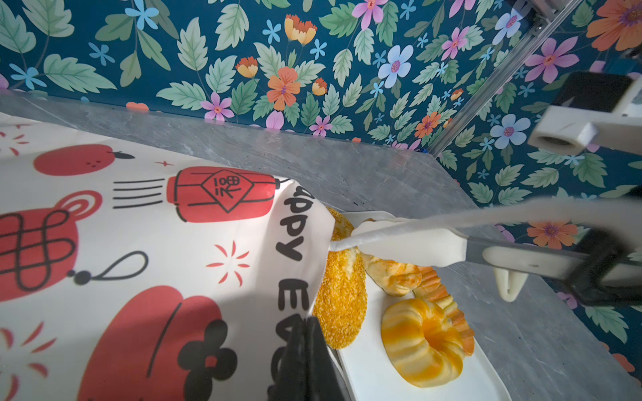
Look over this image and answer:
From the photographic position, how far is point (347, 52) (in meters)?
0.460

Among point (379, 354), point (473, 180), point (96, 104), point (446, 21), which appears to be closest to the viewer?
point (379, 354)

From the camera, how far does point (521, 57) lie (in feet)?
1.962

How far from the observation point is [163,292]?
11.9cm

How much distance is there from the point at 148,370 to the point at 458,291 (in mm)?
454

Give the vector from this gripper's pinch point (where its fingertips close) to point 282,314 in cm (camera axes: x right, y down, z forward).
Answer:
(-1.1, -0.1, 1.2)

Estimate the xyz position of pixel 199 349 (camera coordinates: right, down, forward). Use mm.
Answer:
(-51, 64, 104)

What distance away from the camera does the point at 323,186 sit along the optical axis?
0.433 meters

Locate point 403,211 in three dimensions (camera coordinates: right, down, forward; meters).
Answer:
(0.208, 0.016, 0.488)

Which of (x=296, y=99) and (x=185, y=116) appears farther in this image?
(x=296, y=99)

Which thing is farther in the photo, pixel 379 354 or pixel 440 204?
pixel 440 204

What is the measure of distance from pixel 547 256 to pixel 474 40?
609 millimetres

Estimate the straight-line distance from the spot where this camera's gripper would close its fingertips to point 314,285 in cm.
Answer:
2.3

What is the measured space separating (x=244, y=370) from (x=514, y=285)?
19.1cm

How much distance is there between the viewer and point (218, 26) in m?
0.358

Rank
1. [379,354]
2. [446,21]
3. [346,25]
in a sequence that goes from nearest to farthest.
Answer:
[379,354]
[346,25]
[446,21]

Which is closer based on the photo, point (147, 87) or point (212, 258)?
point (212, 258)

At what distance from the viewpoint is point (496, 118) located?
659mm

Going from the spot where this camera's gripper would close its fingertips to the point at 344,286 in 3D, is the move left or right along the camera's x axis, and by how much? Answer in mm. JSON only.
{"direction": "right", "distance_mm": 39}

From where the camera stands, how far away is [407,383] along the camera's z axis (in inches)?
10.29

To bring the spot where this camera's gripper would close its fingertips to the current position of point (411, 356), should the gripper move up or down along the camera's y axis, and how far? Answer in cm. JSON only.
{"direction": "down", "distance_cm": 10.8}

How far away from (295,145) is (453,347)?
0.405m

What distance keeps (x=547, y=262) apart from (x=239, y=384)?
0.206 meters

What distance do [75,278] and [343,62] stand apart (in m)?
0.512

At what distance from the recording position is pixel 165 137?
35.7cm

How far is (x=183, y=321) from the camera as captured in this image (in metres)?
0.111

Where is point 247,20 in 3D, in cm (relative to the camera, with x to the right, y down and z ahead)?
(-9.9, -27.9, 36.7)
